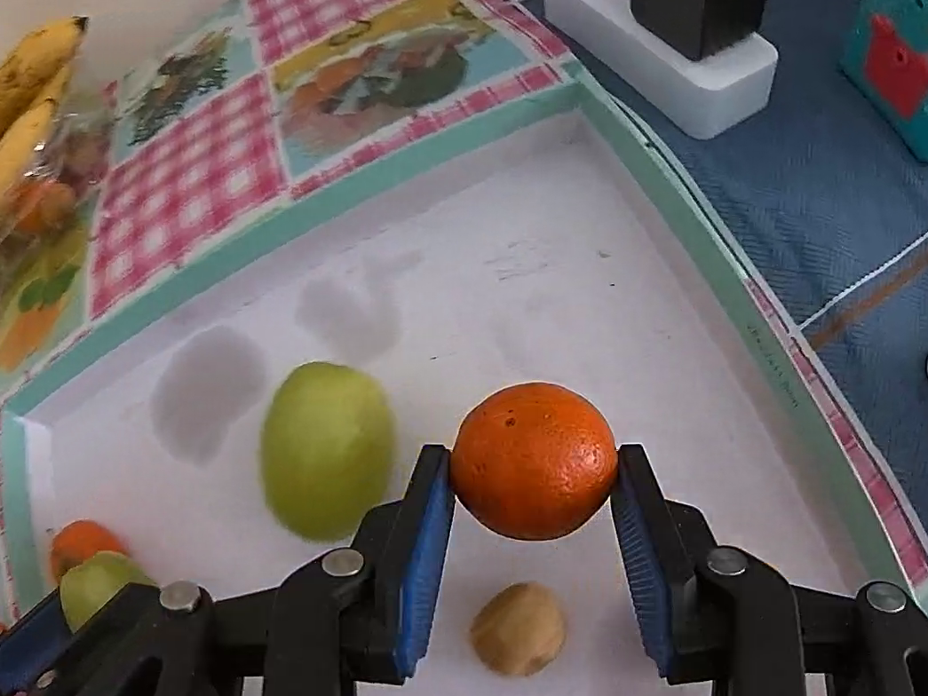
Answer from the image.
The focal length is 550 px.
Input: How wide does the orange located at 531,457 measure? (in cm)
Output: I'd put it at 3.4 cm.
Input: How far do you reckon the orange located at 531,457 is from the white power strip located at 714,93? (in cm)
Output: Close to 15.2 cm.
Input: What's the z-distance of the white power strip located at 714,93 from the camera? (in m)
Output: Somewhere near 0.182 m.
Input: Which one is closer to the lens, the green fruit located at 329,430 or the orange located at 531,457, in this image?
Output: The orange is the nearer one.
